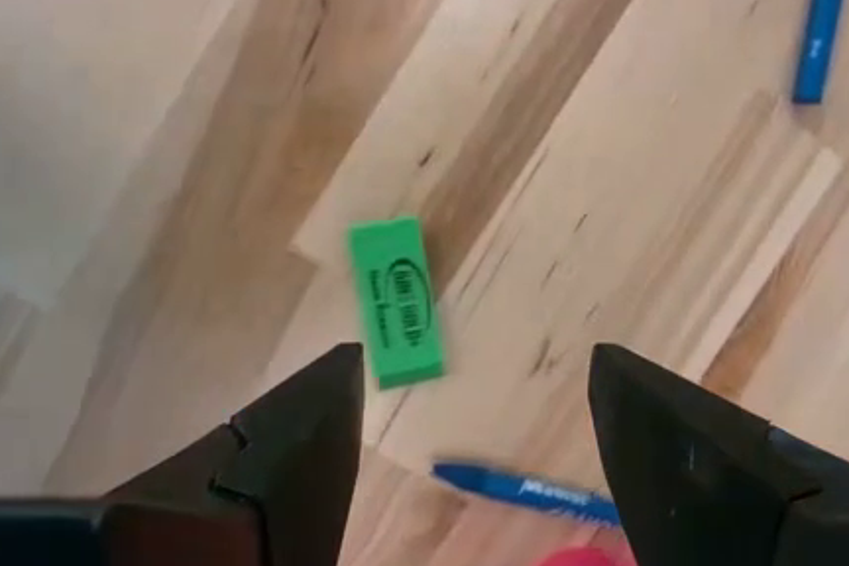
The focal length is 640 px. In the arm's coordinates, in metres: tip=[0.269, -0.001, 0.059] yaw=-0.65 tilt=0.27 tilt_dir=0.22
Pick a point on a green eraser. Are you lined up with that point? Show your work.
Green eraser: at (384, 242)
Spot straight below the gripper: (424, 297)
Gap right in the image ≈ -0.011 m
Gap up in the image ≈ 0.015 m
Image right, in the arm's axes = (cos(yaw), sin(yaw)) = (cos(-0.65), sin(-0.65)) = (0.796, -0.605)
Image up, in the arm's axes = (-sin(yaw), cos(yaw)) = (0.605, 0.796)
Move = gap right · image right + gap up · image up = -0.011 · (0.796, -0.605) + 0.015 · (0.605, 0.796) = (0.000, 0.019) m
Target = tip + move = (0.269, -0.001) + (0.000, 0.019) = (0.269, 0.018) m
Distance to move = √(0.000² + 0.019²) = 0.019 m
Lined up (within 0.02 m)? 0.019 < 0.02, so yes
